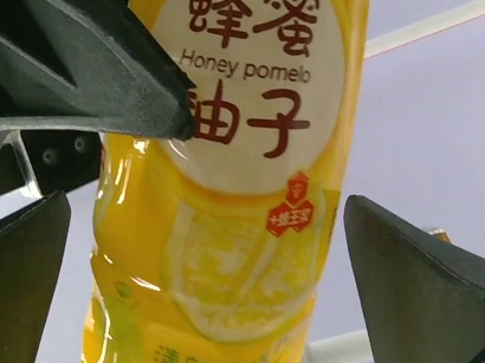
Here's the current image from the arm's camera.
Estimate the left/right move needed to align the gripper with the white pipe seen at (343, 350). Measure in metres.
0.105 m to the right
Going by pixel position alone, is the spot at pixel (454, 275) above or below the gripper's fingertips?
below
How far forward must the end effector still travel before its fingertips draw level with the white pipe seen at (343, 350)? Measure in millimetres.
approximately 39 mm
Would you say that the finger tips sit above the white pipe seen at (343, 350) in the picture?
yes
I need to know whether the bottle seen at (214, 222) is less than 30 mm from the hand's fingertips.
no
